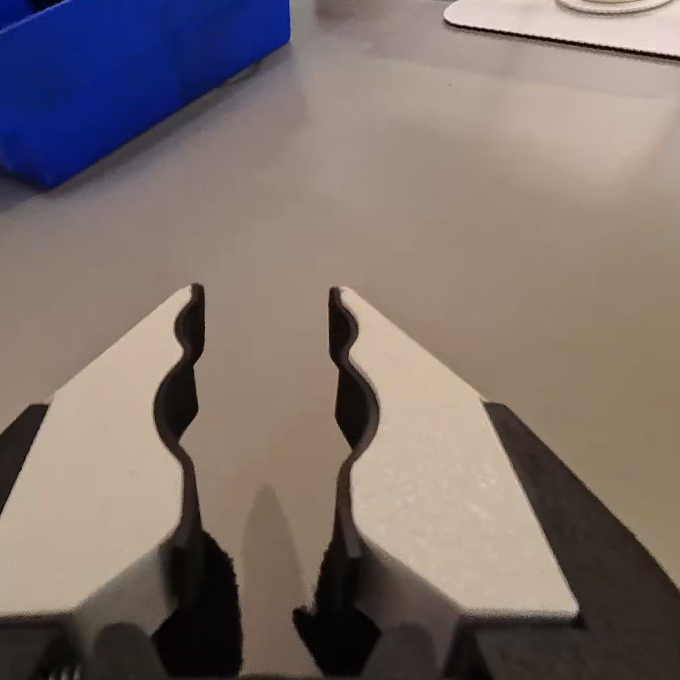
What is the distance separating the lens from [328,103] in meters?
0.41

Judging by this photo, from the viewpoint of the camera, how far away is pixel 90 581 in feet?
0.20

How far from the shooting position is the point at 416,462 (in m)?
0.08

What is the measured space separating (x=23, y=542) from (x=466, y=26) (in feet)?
1.69

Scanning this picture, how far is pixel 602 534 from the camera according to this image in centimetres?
7.6

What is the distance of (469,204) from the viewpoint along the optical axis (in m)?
0.32

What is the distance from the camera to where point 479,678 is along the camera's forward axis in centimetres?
6.3

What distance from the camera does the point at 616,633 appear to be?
0.211 feet

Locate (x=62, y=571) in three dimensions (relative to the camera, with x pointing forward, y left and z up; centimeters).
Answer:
(6.3, 3.4, -2.8)

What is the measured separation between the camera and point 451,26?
1.566 ft

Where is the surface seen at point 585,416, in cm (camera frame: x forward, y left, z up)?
(22.4, -9.2, -2.9)

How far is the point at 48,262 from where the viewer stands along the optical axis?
317mm

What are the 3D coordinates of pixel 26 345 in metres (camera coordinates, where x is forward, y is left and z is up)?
(0.272, 0.168, -0.003)
